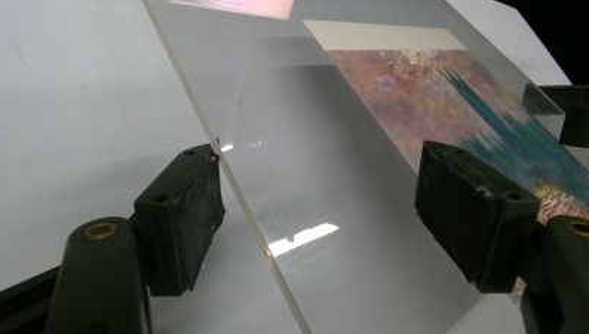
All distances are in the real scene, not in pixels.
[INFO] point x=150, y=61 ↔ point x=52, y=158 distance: 2.2 in
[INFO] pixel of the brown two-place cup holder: Not in frame
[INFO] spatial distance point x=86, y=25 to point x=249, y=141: 3.1 in
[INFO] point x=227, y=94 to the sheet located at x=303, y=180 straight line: 1.9 in
